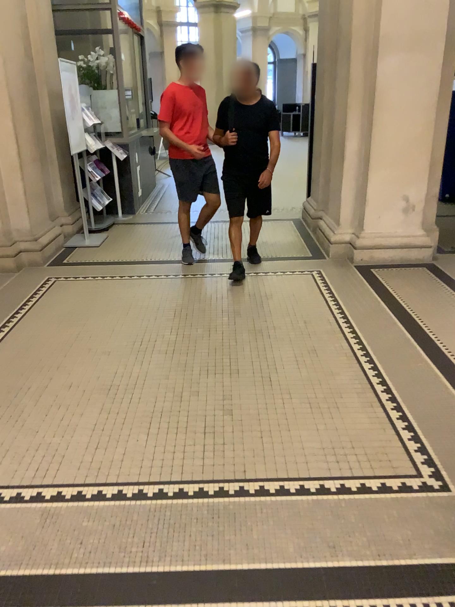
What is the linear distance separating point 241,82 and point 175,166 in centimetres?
94

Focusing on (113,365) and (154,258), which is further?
(154,258)

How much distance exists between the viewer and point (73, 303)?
385 cm

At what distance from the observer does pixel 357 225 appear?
15.3 ft

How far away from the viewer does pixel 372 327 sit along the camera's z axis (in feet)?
10.9

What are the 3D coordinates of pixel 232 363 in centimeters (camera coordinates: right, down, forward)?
(3, 39, 294)

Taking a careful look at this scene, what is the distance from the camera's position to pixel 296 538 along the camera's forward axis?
175 cm

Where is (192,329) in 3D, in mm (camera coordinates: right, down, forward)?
(-231, 219, 3365)

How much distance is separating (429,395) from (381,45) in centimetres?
299

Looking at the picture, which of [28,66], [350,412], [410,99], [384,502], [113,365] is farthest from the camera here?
[28,66]

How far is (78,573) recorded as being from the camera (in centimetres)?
165

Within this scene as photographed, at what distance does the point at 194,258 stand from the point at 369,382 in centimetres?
252

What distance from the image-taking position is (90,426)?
2.38 metres

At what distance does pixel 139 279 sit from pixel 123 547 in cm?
280

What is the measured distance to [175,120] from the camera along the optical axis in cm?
430

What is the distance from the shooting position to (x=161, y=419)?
8.00 ft

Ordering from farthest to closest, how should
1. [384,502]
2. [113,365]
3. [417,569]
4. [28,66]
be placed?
[28,66] > [113,365] > [384,502] > [417,569]

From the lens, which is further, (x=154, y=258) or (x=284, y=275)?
(x=154, y=258)

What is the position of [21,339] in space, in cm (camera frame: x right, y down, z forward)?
(-134, 28, 329)

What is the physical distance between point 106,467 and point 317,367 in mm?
1311

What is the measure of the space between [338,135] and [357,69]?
23.2 inches

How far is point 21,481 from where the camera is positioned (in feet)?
6.74
